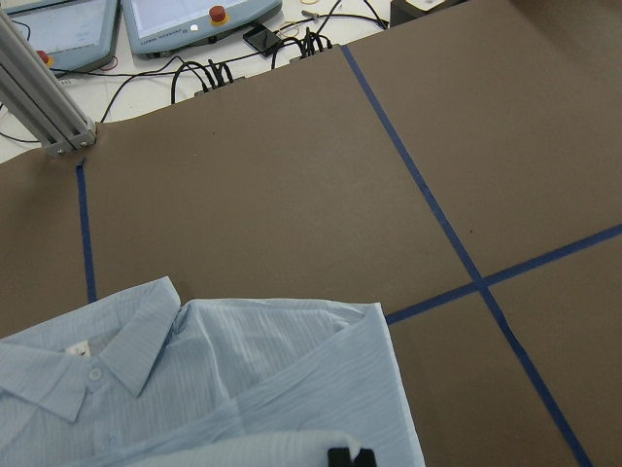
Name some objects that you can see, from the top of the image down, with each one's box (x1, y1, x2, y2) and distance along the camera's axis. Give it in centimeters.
aluminum profile post: [0, 9, 96, 157], 52.0 cm
black power adapter: [243, 24, 283, 57], 82.6 cm
light blue shirt: [0, 278, 423, 466], 45.4 cm

